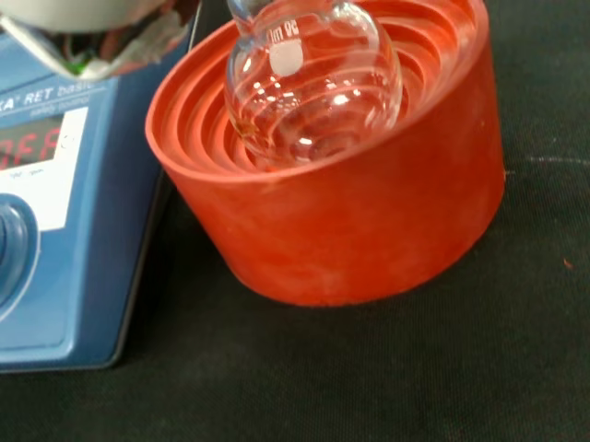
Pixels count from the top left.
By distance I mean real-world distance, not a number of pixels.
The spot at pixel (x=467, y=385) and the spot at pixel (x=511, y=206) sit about 56mm from each other.
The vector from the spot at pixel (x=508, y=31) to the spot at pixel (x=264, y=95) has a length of 113mm.
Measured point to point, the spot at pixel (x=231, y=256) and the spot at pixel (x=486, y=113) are 77mm apart.
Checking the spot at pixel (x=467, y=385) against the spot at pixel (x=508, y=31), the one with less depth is the spot at pixel (x=467, y=385).
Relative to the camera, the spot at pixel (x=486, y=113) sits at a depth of 142mm.
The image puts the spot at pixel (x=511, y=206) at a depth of 156mm.
